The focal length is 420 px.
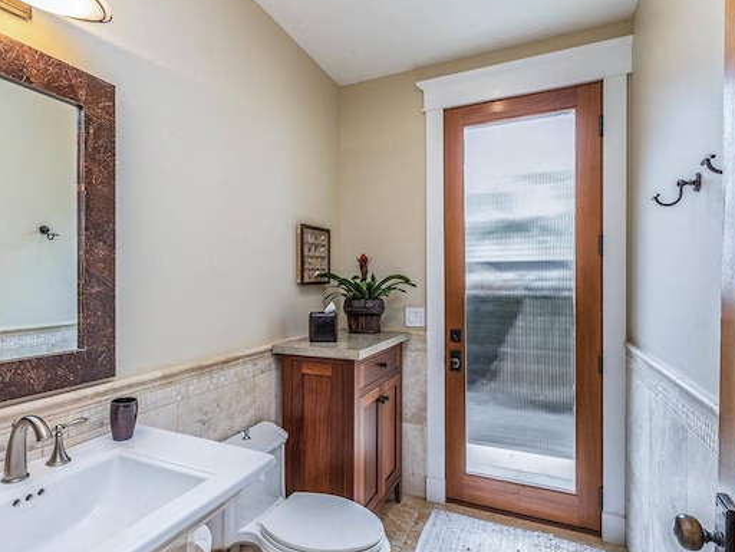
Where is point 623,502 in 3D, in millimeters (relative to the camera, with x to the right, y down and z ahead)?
(1242, 1104, 2099)

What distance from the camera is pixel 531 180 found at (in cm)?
230

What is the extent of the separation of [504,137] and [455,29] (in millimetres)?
600

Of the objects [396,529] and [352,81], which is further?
[352,81]

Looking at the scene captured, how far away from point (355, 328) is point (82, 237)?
4.92ft

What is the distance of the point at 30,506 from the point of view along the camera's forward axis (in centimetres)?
90

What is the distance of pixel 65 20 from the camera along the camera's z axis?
3.72 feet

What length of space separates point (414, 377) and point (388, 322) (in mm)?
357

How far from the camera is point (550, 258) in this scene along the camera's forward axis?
89.5 inches

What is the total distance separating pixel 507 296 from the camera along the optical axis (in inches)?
91.8

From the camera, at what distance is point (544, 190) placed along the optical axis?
2.27m

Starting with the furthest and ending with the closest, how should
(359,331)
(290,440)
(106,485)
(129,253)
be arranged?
1. (359,331)
2. (290,440)
3. (129,253)
4. (106,485)

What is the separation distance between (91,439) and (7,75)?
987 millimetres

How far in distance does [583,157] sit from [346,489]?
78.5 inches

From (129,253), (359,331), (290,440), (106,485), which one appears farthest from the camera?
(359,331)

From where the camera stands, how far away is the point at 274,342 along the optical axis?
2.02 meters

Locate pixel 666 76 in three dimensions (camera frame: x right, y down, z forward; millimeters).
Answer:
(1038, -692, 1546)

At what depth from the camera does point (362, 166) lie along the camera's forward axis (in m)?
2.68

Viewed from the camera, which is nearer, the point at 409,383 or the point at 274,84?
the point at 274,84

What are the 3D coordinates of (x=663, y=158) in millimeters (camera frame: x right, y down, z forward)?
(1061, -419, 1587)

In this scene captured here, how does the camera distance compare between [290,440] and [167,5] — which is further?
[290,440]

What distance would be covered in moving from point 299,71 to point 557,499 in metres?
2.67

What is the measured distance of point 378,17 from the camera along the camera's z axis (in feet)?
6.80
